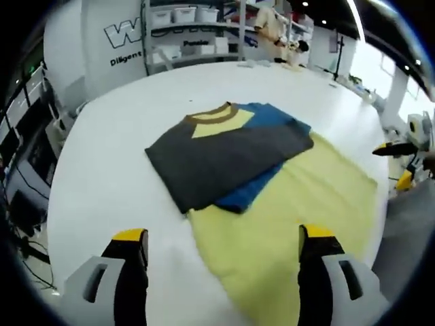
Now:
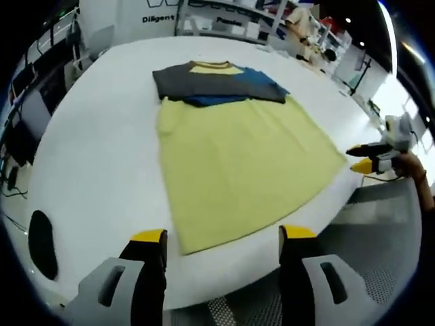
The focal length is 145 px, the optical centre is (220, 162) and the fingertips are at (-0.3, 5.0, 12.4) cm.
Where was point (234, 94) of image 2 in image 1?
[271, 164]
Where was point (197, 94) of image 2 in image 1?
[230, 189]
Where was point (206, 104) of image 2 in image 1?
[247, 203]
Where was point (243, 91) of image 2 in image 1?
[276, 153]
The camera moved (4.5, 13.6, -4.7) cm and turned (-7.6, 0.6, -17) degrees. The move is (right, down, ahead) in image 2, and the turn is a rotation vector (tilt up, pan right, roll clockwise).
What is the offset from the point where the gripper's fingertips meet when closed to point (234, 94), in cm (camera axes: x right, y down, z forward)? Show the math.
In image 1: (271, 164)
Lens distortion: too large to triangulate
Depth by eye: about 26.6 cm
Right of the camera: about 2.9 cm
Down from the camera: about -13.8 cm
Offset = (right, down, depth) - fingertips = (2.9, -13.8, 26.6) - (-0.3, 5.0, 12.4) = (3.2, -18.8, 14.2) cm
If I closed now, would that point be between the fingertips? no
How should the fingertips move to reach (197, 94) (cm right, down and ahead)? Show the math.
In image 1: (230, 189)
Lens distortion: too large to triangulate
Depth by eye: about 24.1 cm
Right of the camera: about -4.2 cm
Down from the camera: about -12.4 cm
Offset = (right, down, depth) - fingertips = (-4.2, -12.4, 24.1) - (-0.3, 5.0, 12.4) = (-3.9, -17.4, 11.7) cm
If I closed now, would that point be between the fingertips? no
